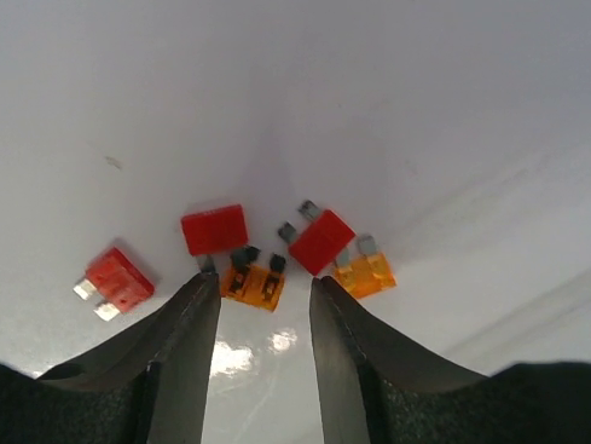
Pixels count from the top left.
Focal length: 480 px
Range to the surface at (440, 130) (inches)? 5.8 inches
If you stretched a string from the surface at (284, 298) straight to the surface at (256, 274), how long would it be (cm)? 1.4 centimeters
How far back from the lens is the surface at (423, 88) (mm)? 143 millimeters
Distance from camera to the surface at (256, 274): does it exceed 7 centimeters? yes
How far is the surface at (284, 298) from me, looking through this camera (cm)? 15.6 centimeters
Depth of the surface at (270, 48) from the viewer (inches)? 5.2 inches
